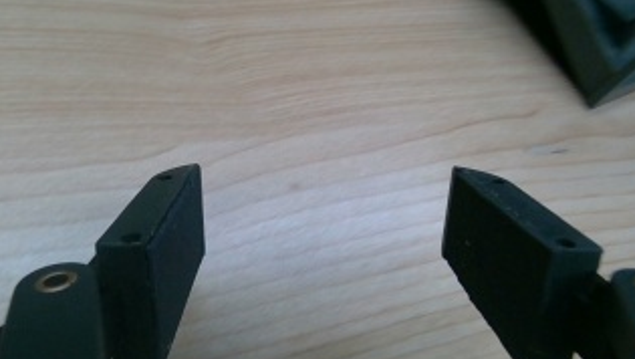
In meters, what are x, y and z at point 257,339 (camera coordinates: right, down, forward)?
(-0.017, 0.044, 0.120)

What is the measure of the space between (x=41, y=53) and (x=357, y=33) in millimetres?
128

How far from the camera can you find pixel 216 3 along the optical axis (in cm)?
18.3

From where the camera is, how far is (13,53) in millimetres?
143

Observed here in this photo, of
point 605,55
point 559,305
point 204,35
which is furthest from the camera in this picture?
point 605,55

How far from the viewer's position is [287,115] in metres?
0.163

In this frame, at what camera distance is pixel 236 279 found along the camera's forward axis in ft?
0.416

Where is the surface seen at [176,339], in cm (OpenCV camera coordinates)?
(-3.8, 4.2, 11.4)

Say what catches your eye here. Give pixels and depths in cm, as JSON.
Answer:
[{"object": "basket", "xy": [599, 13], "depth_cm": 20.2}]

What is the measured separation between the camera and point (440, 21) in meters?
0.220

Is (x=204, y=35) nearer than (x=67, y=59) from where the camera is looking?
No

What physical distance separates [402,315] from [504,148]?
89 millimetres

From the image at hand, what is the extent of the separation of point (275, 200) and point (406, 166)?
5.3 cm

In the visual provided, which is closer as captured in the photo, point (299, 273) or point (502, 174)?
point (299, 273)

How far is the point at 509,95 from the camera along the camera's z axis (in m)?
0.204

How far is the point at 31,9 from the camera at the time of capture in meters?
0.155

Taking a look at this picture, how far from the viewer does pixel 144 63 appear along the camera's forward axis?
0.157 metres

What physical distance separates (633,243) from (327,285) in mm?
126
